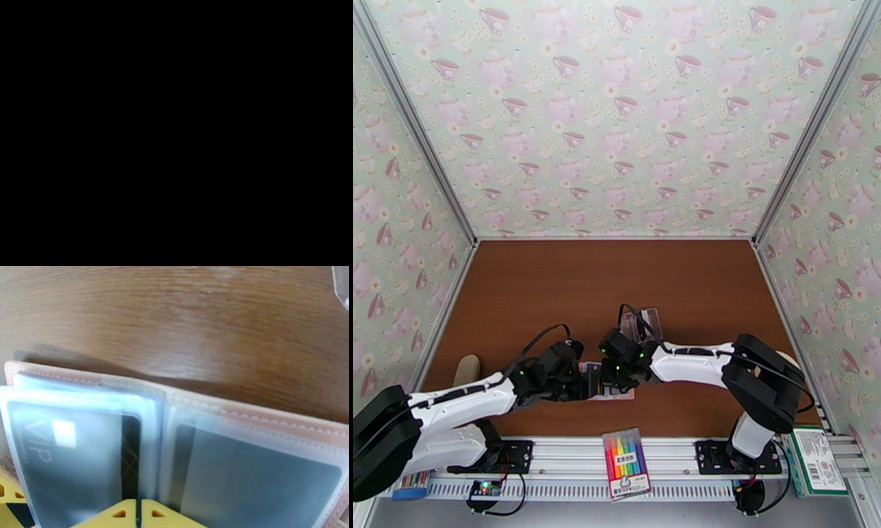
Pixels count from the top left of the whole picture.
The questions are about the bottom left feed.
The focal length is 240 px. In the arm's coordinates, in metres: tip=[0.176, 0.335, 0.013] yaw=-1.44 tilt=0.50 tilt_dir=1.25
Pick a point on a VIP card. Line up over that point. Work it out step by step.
VIP card: at (71, 463)
Going straight down, the gripper lands at: (153, 499)
Offset right in the picture ≈ -0.024 m
Offset up in the picture ≈ 0.023 m
Picture right, in the arm's axes = (cos(yaw), sin(yaw)) = (cos(-1.44), sin(-1.44)) = (0.130, -0.991)
Picture up, in the arm's axes = (-sin(yaw), cos(yaw)) = (0.991, 0.130)
Move = offset right * picture right + offset up * picture up = -0.024 * (0.130, -0.991) + 0.023 * (0.991, 0.130) = (0.020, 0.027) m
New position = tip + move = (0.176, 0.335) + (0.020, 0.027) = (0.196, 0.362) m
Distance to move = sqrt(0.020^2 + 0.027^2) = 0.034 m
Lined up already (within 0.02 m)? 0.034 >= 0.02, so no
